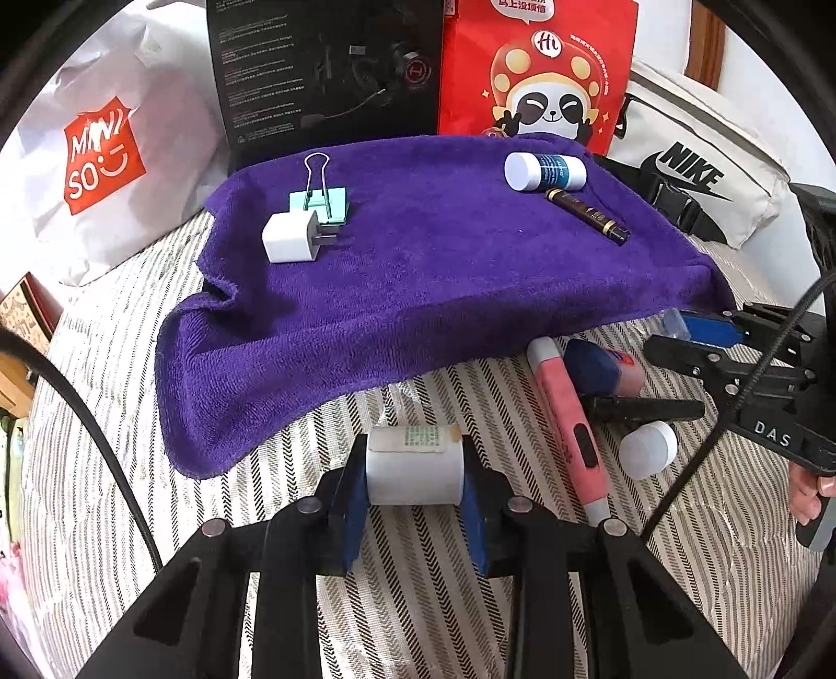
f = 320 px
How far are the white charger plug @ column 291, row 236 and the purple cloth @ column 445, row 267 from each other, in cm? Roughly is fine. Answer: It's about 9 cm.
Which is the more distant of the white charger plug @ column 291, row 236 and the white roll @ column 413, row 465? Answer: The white charger plug is farther.
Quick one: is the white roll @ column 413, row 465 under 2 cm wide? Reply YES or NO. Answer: NO
